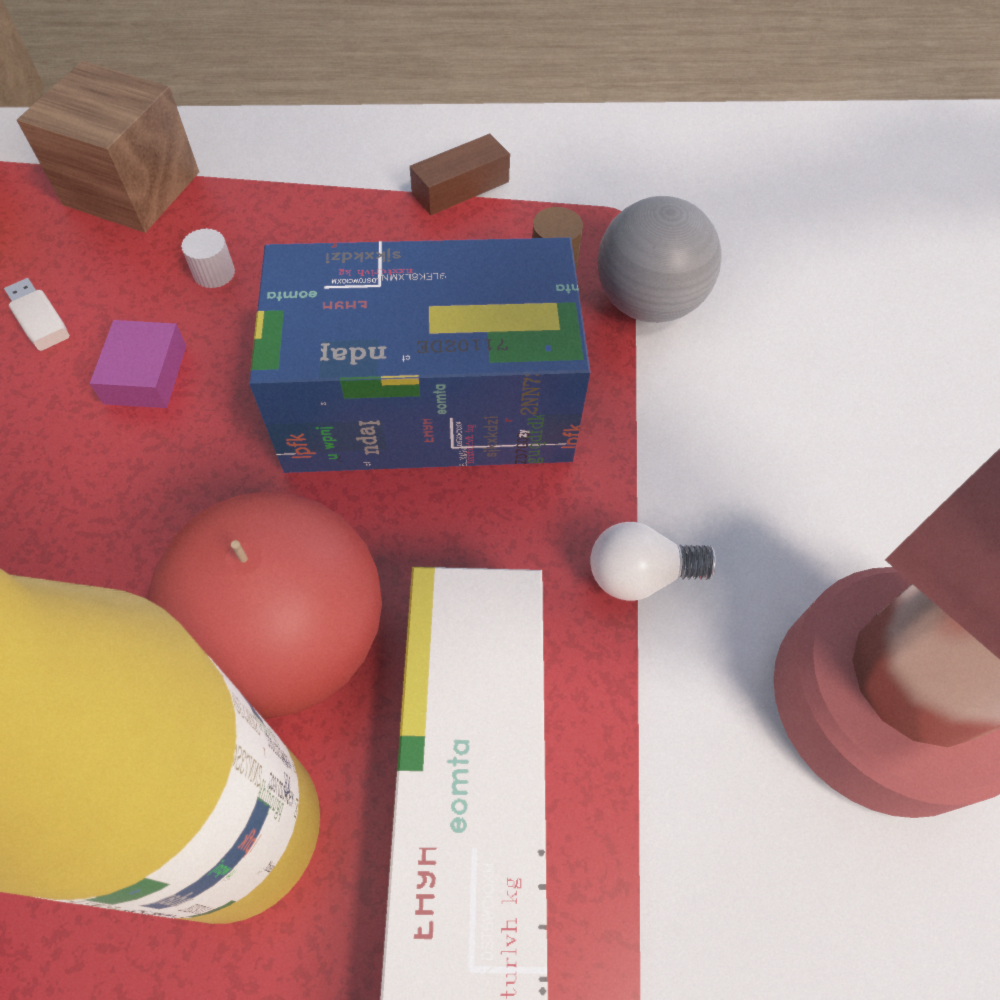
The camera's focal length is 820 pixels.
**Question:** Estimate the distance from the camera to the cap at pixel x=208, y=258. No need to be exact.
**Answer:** 39 centimetres, roughly.

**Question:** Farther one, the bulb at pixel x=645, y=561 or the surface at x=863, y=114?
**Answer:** The surface at x=863, y=114 is farther.

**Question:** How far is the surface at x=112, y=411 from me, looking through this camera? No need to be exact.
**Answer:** The depth is 37 centimetres.

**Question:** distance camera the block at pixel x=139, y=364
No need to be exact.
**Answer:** 36 centimetres from the camera.

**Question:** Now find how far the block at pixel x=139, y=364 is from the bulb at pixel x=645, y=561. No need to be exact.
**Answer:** Approximately 24 centimetres.

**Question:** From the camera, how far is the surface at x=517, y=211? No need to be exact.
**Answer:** The camera is 44 centimetres from the surface at x=517, y=211.

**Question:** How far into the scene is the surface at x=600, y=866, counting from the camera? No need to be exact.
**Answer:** It's about 28 centimetres away.

